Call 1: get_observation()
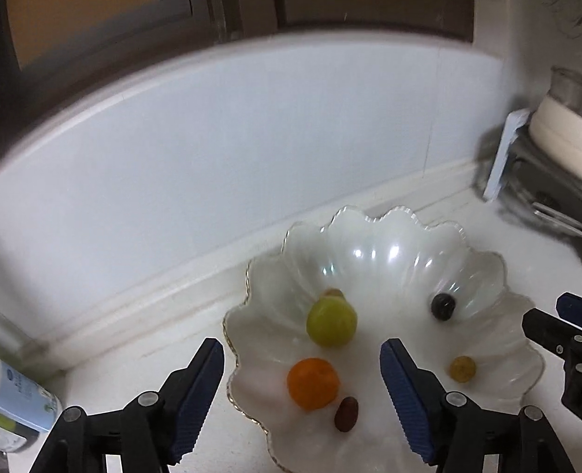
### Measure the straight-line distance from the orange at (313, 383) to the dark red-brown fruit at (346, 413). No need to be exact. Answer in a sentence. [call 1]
distance from the orange at (313, 383) to the dark red-brown fruit at (346, 413) is roughly 4 cm

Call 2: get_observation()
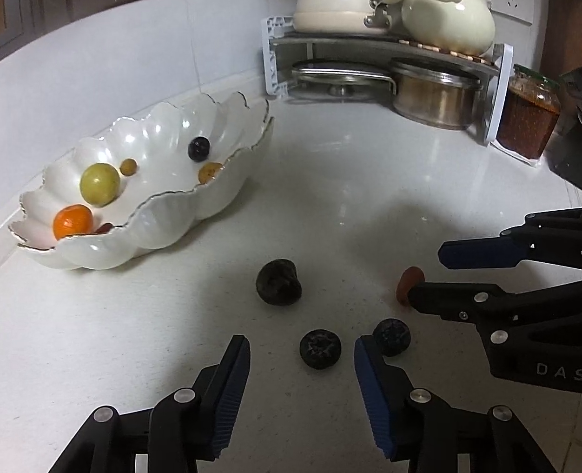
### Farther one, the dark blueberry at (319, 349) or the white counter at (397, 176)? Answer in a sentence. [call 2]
Seen from the camera, of the dark blueberry at (319, 349) and the white counter at (397, 176) the further one is the white counter.

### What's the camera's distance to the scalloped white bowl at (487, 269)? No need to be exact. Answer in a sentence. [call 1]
From the lens, the scalloped white bowl at (487, 269) is about 25 cm away.

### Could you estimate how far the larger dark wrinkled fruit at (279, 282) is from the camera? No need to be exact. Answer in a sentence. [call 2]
The larger dark wrinkled fruit at (279, 282) has a depth from the camera of 16 cm.

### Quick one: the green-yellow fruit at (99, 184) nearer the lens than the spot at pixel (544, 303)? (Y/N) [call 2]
N

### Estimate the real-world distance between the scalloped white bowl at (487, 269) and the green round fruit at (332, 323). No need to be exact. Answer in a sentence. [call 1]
Measured in 3D, the distance from the scalloped white bowl at (487, 269) to the green round fruit at (332, 323) is 17 cm.

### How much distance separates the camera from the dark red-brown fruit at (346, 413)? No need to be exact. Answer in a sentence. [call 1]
The camera is separated from the dark red-brown fruit at (346, 413) by 20 cm.

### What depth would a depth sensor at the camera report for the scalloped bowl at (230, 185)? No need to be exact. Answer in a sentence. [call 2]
From where the picture was taken, the scalloped bowl at (230, 185) is about 20 cm away.

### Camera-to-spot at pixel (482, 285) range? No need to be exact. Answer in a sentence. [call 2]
The estimated depth of the spot at pixel (482, 285) from the camera is 11 cm.

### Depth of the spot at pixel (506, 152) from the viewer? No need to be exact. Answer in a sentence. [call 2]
Relative to the camera, the spot at pixel (506, 152) sits at a depth of 34 cm.

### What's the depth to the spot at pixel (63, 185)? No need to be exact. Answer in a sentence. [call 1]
The spot at pixel (63, 185) lies at roughly 18 cm from the camera.

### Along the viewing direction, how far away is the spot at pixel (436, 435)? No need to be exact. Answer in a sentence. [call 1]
The spot at pixel (436, 435) has a depth from the camera of 6 cm.

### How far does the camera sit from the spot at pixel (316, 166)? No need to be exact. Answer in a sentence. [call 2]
Relative to the camera, the spot at pixel (316, 166) sits at a depth of 30 cm.

